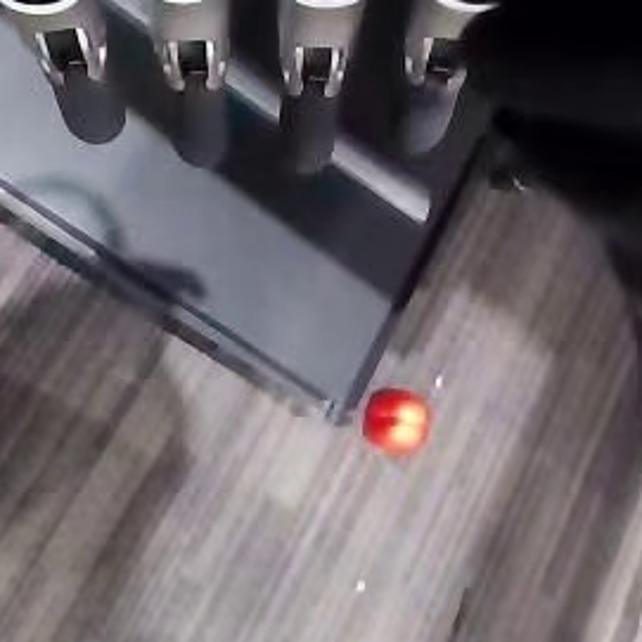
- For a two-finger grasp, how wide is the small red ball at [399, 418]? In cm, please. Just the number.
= 6.4
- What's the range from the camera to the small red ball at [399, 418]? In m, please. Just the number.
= 0.639
